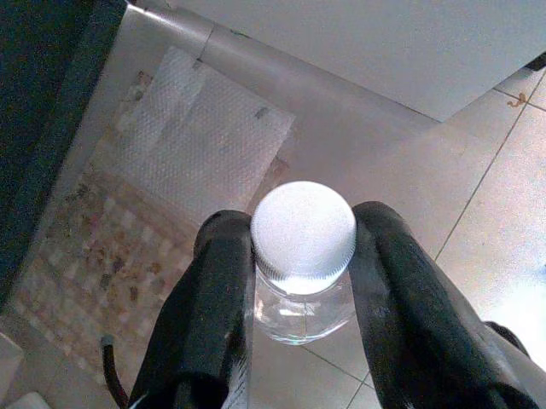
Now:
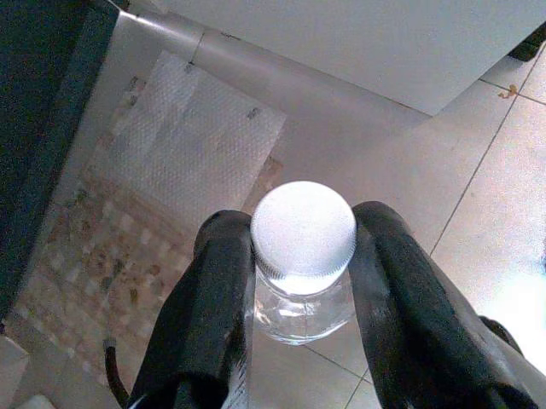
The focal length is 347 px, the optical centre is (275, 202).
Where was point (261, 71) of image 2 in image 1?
[270, 70]
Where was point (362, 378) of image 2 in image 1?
[362, 382]
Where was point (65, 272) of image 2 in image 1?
[63, 268]
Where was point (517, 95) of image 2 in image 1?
[526, 104]
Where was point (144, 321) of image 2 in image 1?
[144, 320]
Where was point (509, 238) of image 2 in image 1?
[514, 245]
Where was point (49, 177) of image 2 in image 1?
[50, 171]
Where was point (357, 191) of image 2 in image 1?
[362, 193]
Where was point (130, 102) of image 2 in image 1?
[135, 97]
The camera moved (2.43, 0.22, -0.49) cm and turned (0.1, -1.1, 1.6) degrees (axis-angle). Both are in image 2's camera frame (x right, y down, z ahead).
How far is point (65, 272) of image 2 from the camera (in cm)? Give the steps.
Match in image 1: (63, 268)
Lens distortion: small
Without the rotation = (63, 268) rotated by (-0.1, 1.1, -1.6) degrees = (74, 274)
Shift in x = 74 - 65 = 9 px, too small to triangulate
Depth ~ 80.2 cm
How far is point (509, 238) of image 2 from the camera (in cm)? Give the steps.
Match in image 1: (514, 245)
Lens distortion: small
Without the rotation = (514, 245) rotated by (-0.1, 1.1, -1.6) degrees = (525, 239)
Shift in x = 525 - 509 = 16 px
Pixels from centre = 525 - 275 = 250 px
Depth = (focal length * move right - pixels from centre * move ahead) / shift = (347 * 2.43 - 250 * (-0.49)) / 16 = (843.21 - (-122.5)) / 16 = 965.71 / 16 = 60.4 cm
